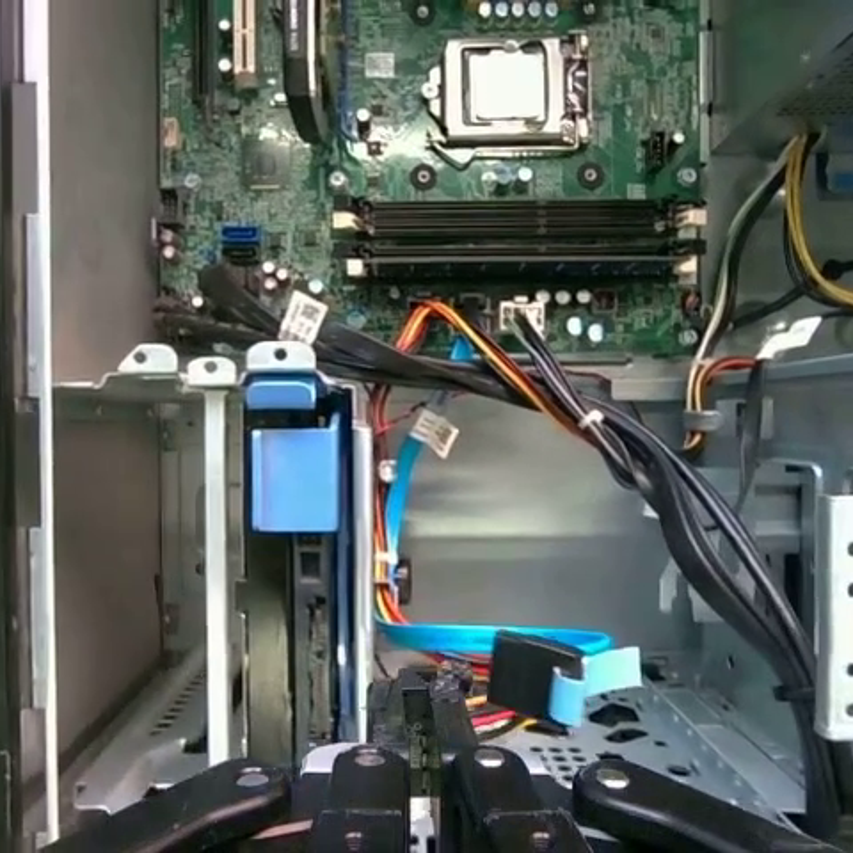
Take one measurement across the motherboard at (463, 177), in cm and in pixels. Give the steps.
Real size ≈ 24.4 cm
Edges: (162, 177), (702, 177)
Size in pixels = 702 - 162 = 540 px
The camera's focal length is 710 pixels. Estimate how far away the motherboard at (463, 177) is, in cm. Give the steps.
Depth = focal length × real size / size in pixels = 710 × 24.4 / 540 = 32.1 cm
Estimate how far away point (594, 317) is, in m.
0.317
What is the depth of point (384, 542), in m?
0.263
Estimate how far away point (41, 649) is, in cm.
17.1
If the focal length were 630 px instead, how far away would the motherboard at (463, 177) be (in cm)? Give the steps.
Depth = focal length × real size / size in pixels = 630 × 24.4 / 540 = 28.5 cm
